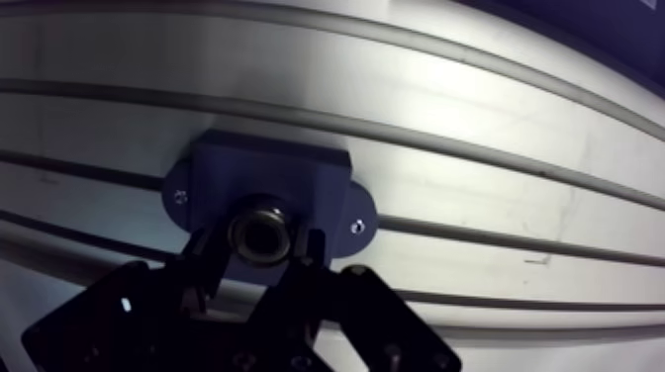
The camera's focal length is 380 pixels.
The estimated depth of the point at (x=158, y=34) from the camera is 0.166 m.
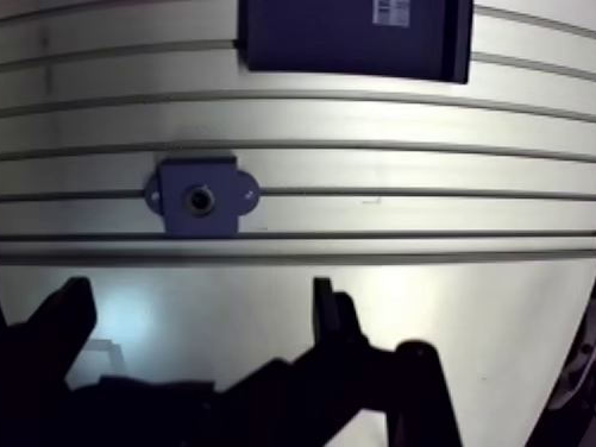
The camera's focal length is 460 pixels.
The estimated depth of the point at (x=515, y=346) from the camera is 0.562 m.
